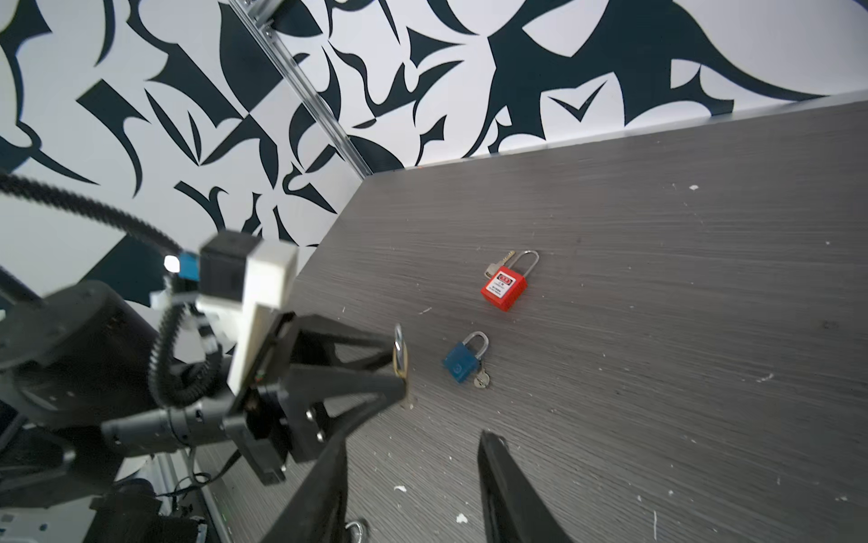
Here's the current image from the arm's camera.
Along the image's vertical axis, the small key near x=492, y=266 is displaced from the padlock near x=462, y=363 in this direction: up.
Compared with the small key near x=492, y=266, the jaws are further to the left in the image.
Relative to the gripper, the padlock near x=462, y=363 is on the right.
